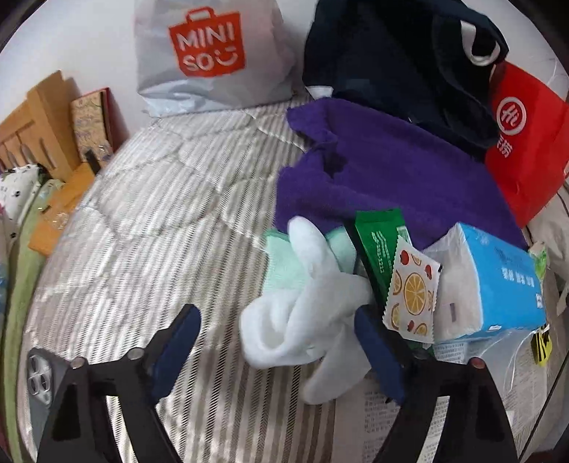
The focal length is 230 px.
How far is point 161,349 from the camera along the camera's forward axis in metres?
0.068

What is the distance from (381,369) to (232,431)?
9.6 cm

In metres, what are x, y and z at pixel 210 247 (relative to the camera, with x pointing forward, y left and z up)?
(0.166, 0.057, -0.012)

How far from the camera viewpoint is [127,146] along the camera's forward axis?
23.7 cm

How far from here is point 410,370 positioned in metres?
0.059

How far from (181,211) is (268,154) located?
0.115 m

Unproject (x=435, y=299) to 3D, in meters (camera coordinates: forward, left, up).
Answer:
(0.143, -0.119, -0.051)

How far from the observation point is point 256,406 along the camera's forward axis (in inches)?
4.12

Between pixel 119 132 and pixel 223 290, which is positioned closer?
pixel 223 290

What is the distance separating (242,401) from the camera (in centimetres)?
10.6

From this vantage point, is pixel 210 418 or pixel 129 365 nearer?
pixel 129 365

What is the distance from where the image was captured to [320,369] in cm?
9.8

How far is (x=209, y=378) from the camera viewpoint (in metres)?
0.111

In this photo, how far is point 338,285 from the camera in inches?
4.67

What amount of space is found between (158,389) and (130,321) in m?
0.094

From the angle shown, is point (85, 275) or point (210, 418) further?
point (85, 275)

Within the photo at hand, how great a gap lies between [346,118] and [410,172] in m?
0.114

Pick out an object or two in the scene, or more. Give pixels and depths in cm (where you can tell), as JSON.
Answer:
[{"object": "orange-print sachet", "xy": [412, 289], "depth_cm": 13.1}, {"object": "mint-green cloth", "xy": [281, 263], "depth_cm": 15.3}, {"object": "white Miniso bag", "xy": [208, 49]}, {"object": "green sachet", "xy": [381, 241], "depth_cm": 13.7}]
